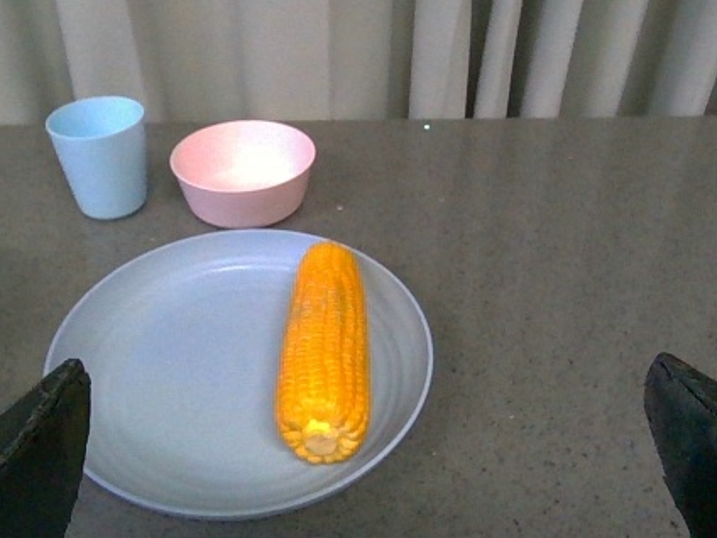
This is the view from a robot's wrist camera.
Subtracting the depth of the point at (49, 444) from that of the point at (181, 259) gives 0.38 m.
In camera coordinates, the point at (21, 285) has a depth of 0.48 m.
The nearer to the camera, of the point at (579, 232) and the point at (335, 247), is the point at (335, 247).
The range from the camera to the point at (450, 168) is 0.63 m.
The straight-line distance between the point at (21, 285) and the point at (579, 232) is 0.43 m.
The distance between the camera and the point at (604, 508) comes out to 0.35 m.
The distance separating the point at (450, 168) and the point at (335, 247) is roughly 0.22 m.
